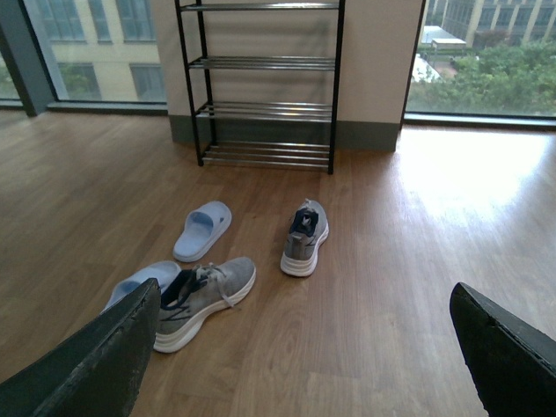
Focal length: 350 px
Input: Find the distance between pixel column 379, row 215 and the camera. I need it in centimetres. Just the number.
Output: 106.2
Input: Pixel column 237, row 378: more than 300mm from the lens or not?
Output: yes
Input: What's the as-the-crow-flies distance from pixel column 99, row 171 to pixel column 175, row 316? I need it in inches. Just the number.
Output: 35.7
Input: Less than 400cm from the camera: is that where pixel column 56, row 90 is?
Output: yes
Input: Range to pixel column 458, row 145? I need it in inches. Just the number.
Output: 60.1
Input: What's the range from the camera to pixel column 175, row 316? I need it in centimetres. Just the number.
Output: 64.6
